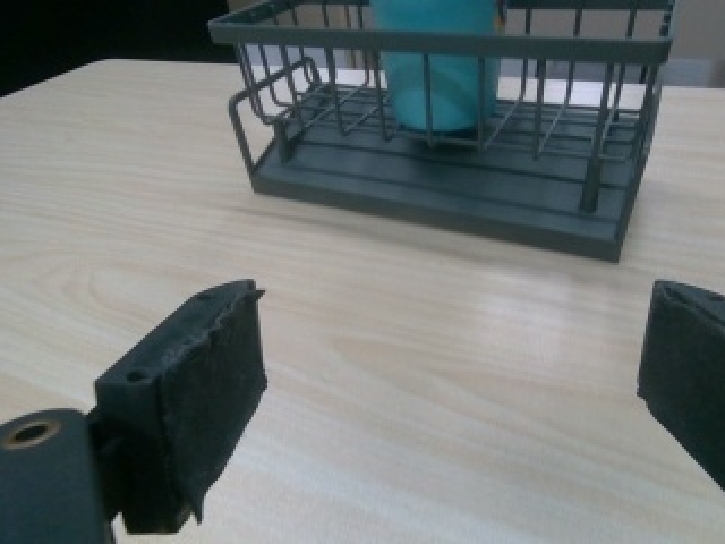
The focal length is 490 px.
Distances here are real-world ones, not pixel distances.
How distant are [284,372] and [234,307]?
13.2 cm

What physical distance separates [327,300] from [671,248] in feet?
0.58

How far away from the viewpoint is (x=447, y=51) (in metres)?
0.22

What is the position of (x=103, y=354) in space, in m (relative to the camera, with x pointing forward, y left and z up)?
(0.239, 0.120, -0.038)

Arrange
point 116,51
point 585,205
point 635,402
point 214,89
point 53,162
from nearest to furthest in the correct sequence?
point 635,402, point 585,205, point 53,162, point 214,89, point 116,51

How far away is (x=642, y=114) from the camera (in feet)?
0.67

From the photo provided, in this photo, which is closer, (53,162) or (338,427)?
(338,427)

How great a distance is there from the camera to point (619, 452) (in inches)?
6.44

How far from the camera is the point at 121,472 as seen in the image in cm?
6.8

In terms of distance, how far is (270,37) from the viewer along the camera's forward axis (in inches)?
10.39

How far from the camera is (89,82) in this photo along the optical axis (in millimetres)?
578

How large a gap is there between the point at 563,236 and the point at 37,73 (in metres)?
1.31

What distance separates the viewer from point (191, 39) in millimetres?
1423

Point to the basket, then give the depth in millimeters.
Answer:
(436,198), 274 millimeters

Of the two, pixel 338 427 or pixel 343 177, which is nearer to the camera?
pixel 338 427

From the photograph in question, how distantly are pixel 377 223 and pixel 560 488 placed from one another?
17.6cm

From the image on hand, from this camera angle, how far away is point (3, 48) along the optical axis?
1.08m

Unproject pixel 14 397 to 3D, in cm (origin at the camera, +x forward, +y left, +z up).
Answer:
(22.6, 15.0, -5.5)
